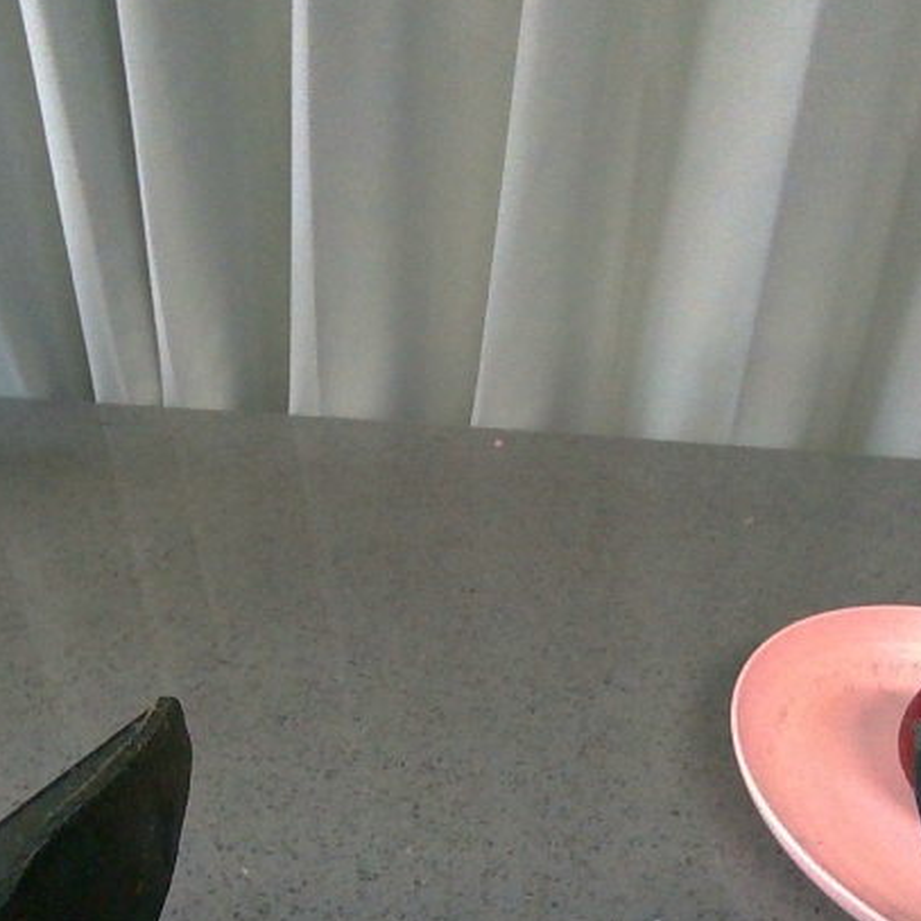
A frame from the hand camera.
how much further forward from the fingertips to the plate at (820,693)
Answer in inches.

11.3 inches

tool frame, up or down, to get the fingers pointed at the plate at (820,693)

down

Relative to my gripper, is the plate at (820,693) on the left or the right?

right

